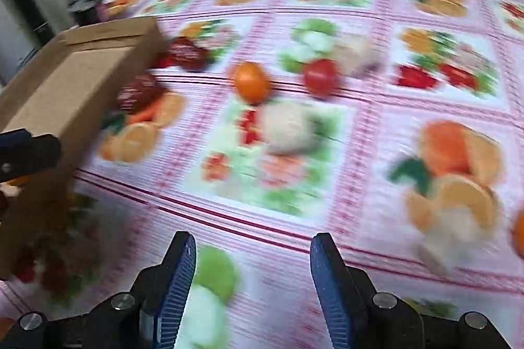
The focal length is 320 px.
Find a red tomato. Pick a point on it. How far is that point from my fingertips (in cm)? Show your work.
Where the fingertips would meet: at (253, 246), depth ≈ 12.9 cm
Red tomato: at (321, 77), depth ≈ 22.0 cm
Ahead = object depth - fingertip depth = 22.0 - 12.9 = 9.1 cm
Right of the fingertips ≈ 4.9 cm
Down from the fingertips ≈ -9.3 cm
Total distance = √(ahead² + right² + down²) = √(9.1² + 4.9² + (-9.3)²) = 13.9 cm
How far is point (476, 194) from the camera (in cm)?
16.0
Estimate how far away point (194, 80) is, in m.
0.287
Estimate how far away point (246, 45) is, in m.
0.303
